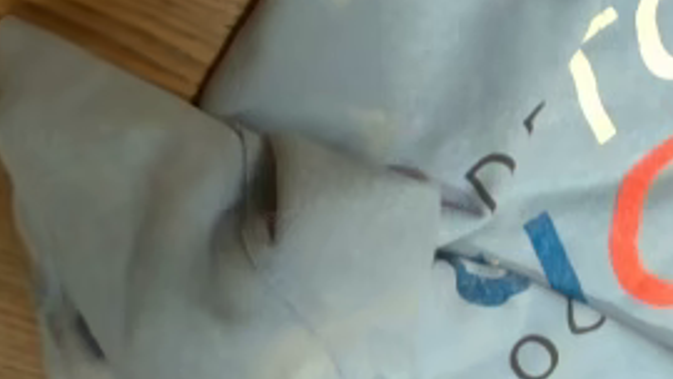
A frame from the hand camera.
> How long would a straight line from the bunched sleeve seen at (x=158, y=273) to the spot at (x=312, y=263) be, in centimeters? Return JSON.
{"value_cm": 4.1}
> Please tell me the depth of the bunched sleeve seen at (x=158, y=273) as seen from the camera. [centimeters] Return JSON.
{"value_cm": 20.9}
> Along the viewing direction, how far away is the spot at (x=474, y=360), in centimeters? Return JSON.
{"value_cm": 24.9}
> Report the depth value at the spot at (x=327, y=355). [centimeters] Return JSON.
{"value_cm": 22.2}
> Along the viewing direction, how far away is the spot at (x=519, y=340), in centimeters? Return JSON.
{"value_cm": 25.0}
